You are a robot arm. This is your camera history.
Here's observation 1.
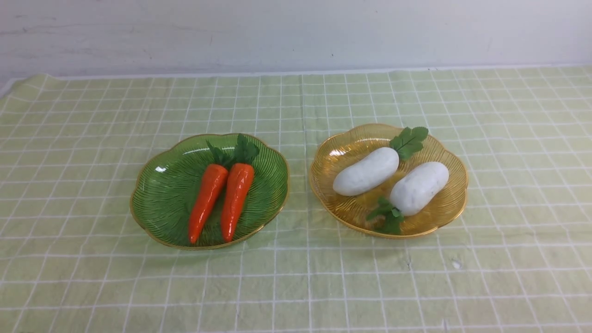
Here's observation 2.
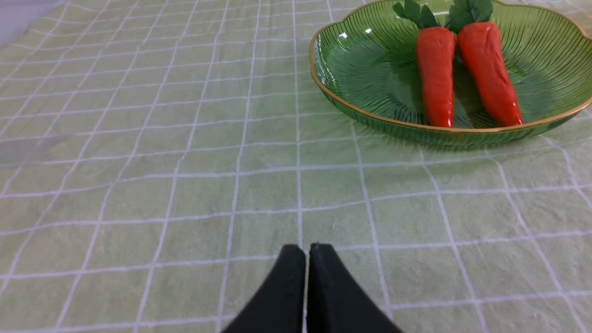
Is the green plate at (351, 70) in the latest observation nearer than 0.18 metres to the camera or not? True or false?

false

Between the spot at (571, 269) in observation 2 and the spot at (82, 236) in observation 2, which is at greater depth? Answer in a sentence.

Of the pair the spot at (571, 269) in observation 2 and the spot at (82, 236) in observation 2, the one farther out is the spot at (82, 236) in observation 2.

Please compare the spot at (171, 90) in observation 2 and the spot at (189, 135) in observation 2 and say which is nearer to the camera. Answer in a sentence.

Of the spot at (171, 90) in observation 2 and the spot at (189, 135) in observation 2, the one in front from the camera's view is the spot at (189, 135) in observation 2.

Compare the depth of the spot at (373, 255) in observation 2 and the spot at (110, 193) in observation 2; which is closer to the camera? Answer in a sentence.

The spot at (373, 255) in observation 2 and the spot at (110, 193) in observation 2 differ in depth, and the closer of them is the spot at (373, 255) in observation 2.

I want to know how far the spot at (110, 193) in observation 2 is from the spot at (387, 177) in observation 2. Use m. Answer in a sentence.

Going straight from the spot at (110, 193) in observation 2 to the spot at (387, 177) in observation 2 covers 0.212 metres.

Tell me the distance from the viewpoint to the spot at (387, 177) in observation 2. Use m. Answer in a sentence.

Seen from the camera, the spot at (387, 177) in observation 2 lies at a depth of 0.310 metres.

